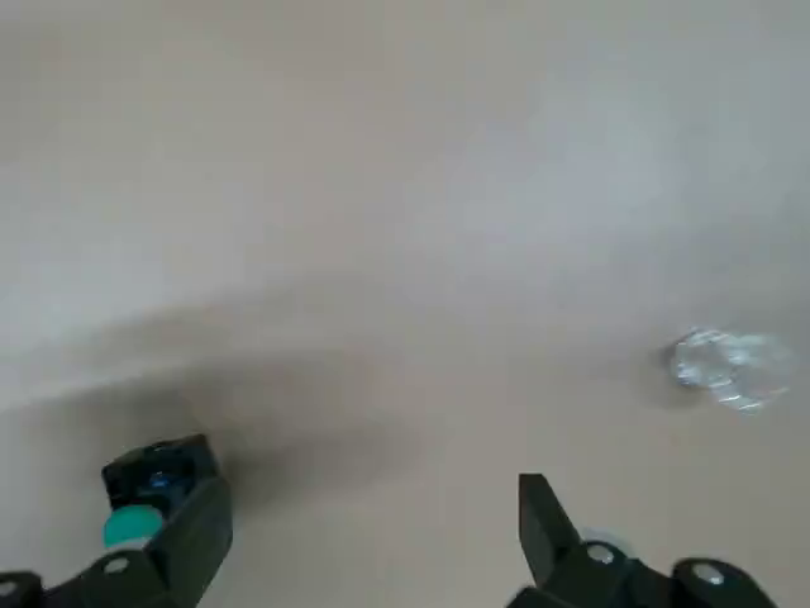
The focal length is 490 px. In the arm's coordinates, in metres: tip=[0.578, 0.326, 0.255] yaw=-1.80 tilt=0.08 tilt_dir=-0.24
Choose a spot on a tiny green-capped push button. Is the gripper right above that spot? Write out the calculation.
Tiny green-capped push button: pixel (136, 522)
Where the gripper would land: (397, 362)
Error right in the picture ≈ -0.189 m
Error up in the picture ≈ -0.109 m
Picture right, in the arm's axes = (cos(yaw), sin(yaw)) = (cos(-1.80), sin(-1.80)) = (-0.227, -0.974)
Picture up, in the arm's axes = (-sin(yaw), cos(yaw)) = (0.974, -0.227)
Move = error right × picture right + error up × picture up = -0.189 × (-0.227, -0.974) + (-0.109) × (0.974, -0.227) = (-0.063, 0.209) m
Target = tip + move = (0.578, 0.326) + (-0.063, 0.209) = (0.515, 0.535) m
Length of the move = √((-0.063)² + 0.209²) = 0.218 m
Lined up (within 0.02 m)? 0.218 ≥ 0.02, so no
